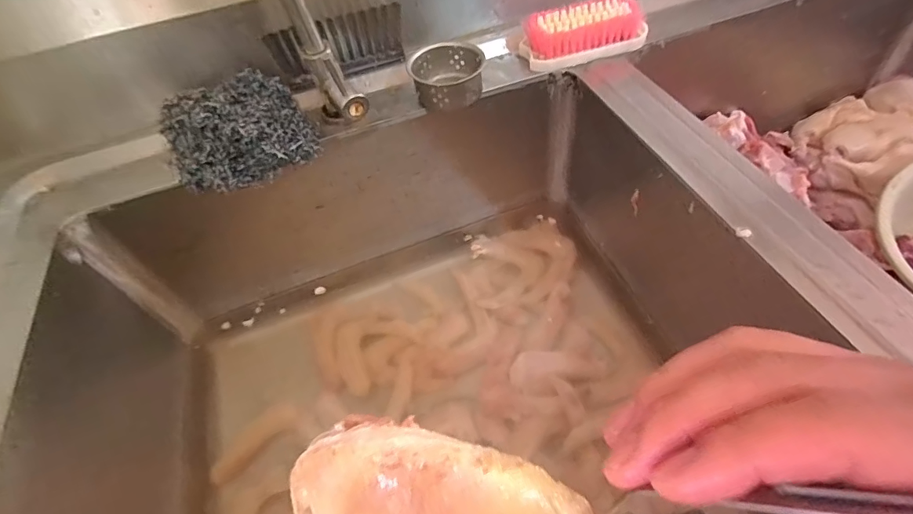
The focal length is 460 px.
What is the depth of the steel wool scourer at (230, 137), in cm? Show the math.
Edges: (172, 165), (307, 115)
Physical span ≈ 13.2 cm
Span in pixels = √((307 - 172)² + (165 - 115)²) = 144 px
Depth = focal length × physical span / span in pixels = 460 × 13.2 / 144 = 42.2 cm
